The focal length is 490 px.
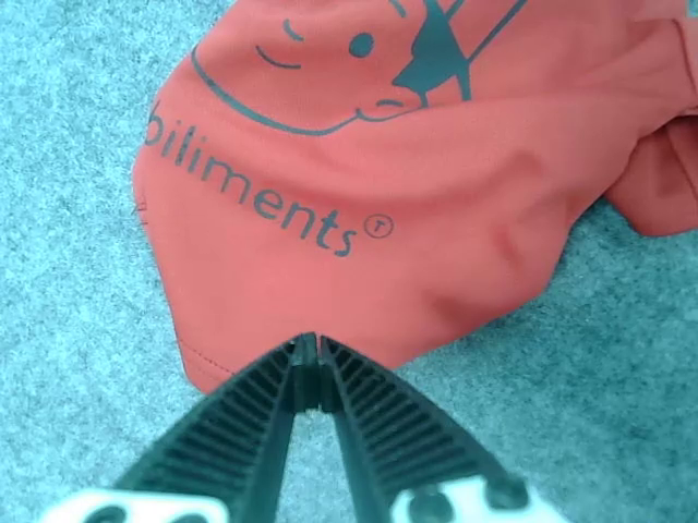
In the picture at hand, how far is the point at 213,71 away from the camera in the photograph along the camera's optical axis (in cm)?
18.1

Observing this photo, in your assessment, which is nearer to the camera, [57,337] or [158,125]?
[158,125]

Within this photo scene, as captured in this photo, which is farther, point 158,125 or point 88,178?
point 88,178

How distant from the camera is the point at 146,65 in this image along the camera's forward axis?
8.54 inches

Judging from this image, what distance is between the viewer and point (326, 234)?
0.616ft

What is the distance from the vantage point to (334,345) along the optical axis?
126 millimetres

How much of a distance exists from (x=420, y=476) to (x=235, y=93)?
14.9cm

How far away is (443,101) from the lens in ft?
0.60

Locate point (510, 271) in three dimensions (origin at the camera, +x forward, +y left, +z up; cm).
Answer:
(17.4, -5.8, -0.4)

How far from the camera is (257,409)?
10.0 centimetres

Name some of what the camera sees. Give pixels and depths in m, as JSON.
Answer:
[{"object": "red shirt", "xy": [416, 184], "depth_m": 0.174}]

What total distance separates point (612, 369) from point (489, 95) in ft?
0.38

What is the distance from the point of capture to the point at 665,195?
0.18 meters

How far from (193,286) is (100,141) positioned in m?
0.09

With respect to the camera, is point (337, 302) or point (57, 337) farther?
point (57, 337)

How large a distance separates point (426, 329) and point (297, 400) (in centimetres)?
8.0

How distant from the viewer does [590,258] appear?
7.64 inches

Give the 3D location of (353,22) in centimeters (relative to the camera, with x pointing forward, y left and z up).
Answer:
(16.9, -0.2, 8.2)
